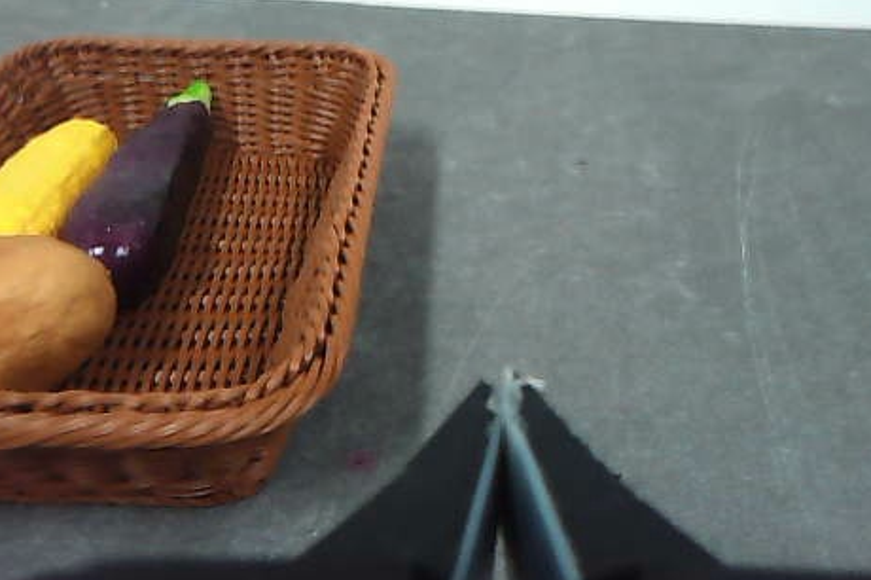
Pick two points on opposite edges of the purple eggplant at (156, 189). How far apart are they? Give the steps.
Real size ≈ 4.0 cm
Edges: (112, 155), (186, 212)
Size in the image = √((186 − 112)² + (212 − 155)²) = 93 px
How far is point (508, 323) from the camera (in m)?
0.367
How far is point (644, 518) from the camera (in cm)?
8.8
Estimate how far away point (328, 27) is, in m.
0.665
